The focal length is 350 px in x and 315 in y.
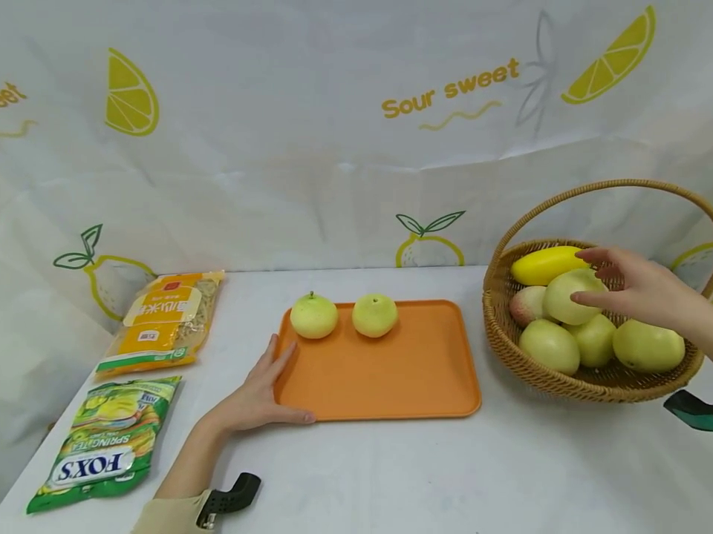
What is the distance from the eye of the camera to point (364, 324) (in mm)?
526

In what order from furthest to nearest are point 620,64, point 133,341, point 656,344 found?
1. point 133,341
2. point 620,64
3. point 656,344

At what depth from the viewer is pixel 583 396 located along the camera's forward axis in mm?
369

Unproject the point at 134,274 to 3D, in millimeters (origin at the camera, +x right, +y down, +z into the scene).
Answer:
(-425, 16, 706)

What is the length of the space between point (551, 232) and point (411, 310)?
29.6 centimetres

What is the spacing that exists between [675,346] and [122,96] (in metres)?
0.74

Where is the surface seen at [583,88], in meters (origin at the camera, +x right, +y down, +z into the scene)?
(0.303, -0.265, 0.440)

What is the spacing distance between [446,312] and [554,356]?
191 mm

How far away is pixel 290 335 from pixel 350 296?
0.15 metres

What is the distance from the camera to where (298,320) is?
0.54 metres

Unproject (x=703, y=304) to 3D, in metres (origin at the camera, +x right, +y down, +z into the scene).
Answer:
(0.298, 0.036, 0.276)

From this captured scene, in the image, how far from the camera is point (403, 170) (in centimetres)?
49.8

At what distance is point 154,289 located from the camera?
658 millimetres

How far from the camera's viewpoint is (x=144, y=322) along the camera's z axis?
23.50 inches

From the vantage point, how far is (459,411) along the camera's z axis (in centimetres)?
45.9

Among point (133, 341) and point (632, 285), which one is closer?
point (632, 285)

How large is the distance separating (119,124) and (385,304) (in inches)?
17.72

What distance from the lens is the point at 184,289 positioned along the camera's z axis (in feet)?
2.11

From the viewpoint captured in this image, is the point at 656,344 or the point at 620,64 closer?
the point at 656,344

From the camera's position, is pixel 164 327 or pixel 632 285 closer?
pixel 632 285

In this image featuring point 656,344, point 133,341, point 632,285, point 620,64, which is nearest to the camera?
point 632,285

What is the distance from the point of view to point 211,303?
0.64 metres

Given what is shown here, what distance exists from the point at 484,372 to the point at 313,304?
279mm
